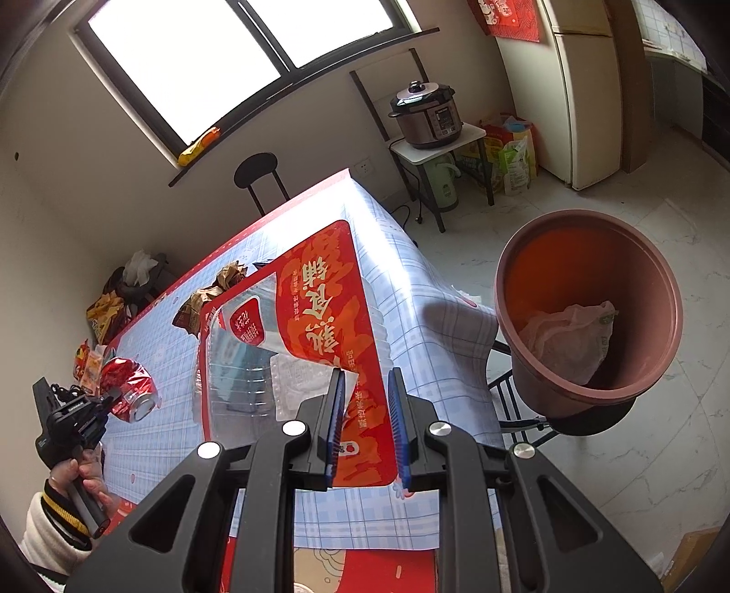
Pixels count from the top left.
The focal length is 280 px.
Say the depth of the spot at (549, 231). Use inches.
The depth is 12.5 inches.
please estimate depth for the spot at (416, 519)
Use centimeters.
About 16.0 centimeters.
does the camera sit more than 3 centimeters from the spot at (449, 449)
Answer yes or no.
yes
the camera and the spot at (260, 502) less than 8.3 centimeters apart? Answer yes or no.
yes
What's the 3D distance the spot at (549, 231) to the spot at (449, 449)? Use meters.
That's roughly 0.371 meters.
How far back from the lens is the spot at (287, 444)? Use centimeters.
6.7 centimeters, roughly.
